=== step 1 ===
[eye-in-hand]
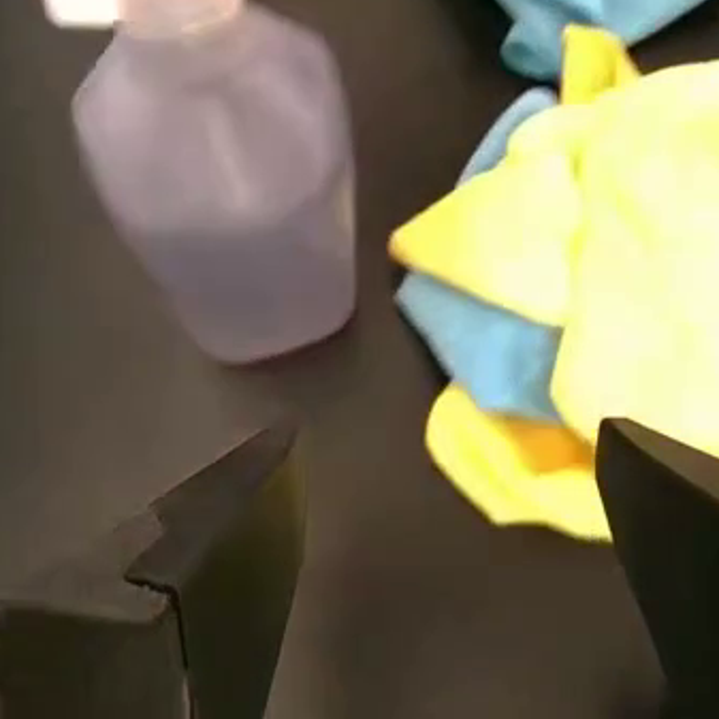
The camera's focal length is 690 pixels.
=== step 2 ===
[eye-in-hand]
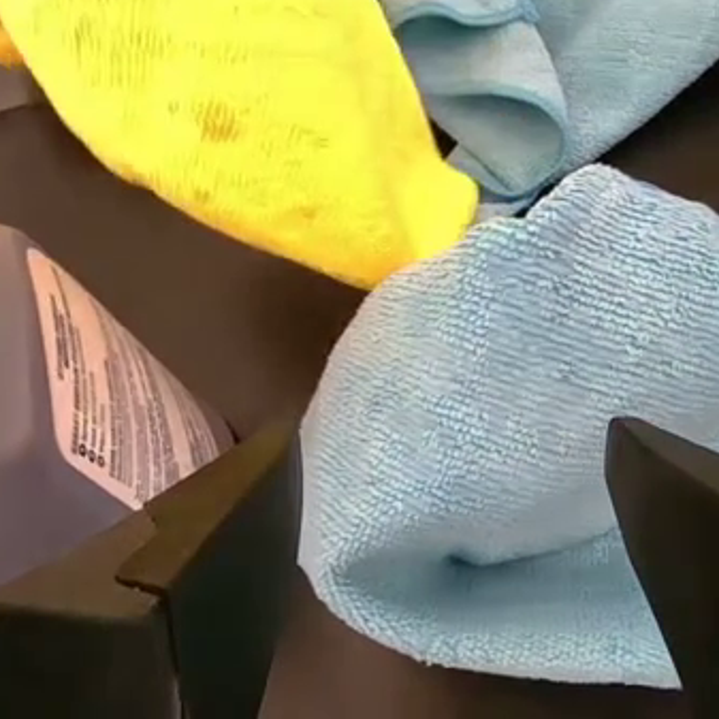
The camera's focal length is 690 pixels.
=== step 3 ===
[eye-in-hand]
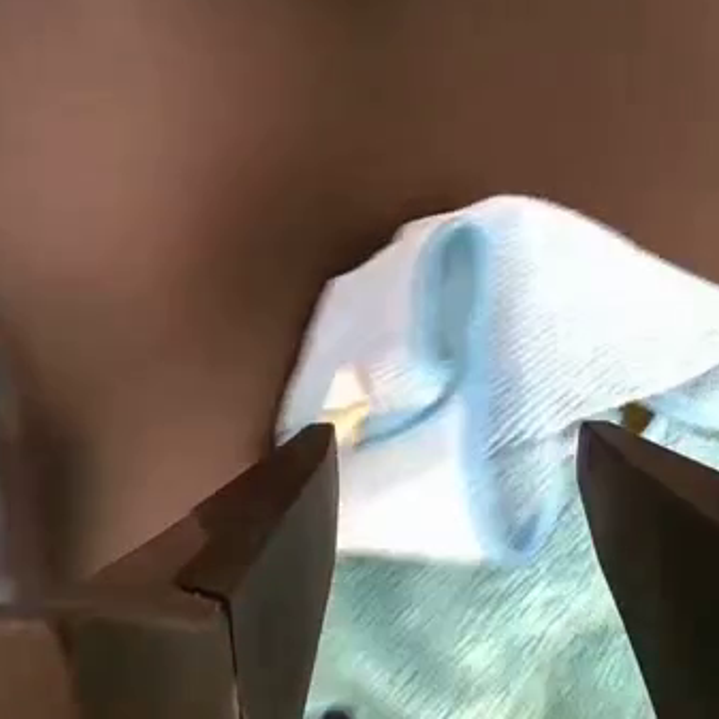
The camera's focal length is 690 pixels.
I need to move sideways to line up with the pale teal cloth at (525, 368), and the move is 23 mm to the right.
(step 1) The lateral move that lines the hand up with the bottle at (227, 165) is 62 mm to the left.
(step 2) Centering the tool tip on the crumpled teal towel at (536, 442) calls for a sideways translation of 23 mm to the right.
